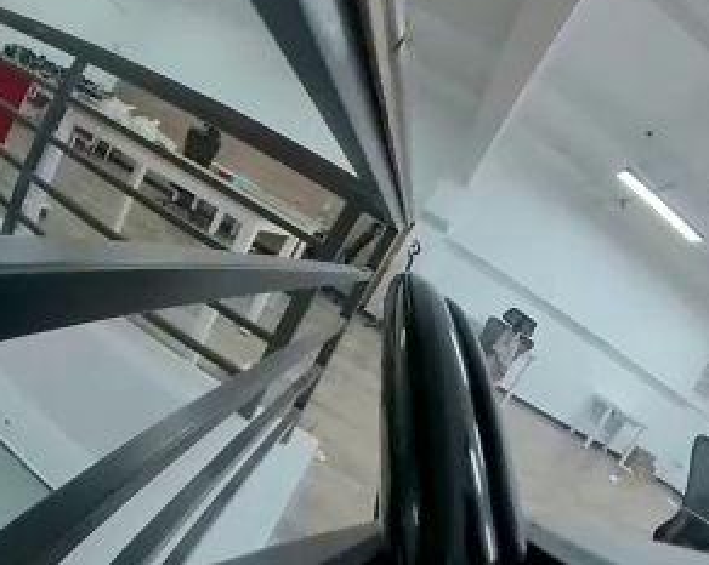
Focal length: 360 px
point column 547, row 137 z distance from camera	13.6 ft
distance from camera to point column 430, row 265	15.6 ft
depth of point column 491, row 321	10.8 ft
depth of point column 280, row 139	3.9 ft
distance from camera to point column 654, row 330	13.6 ft
point column 547, row 137 to point column 491, row 321 dist	8.8 ft
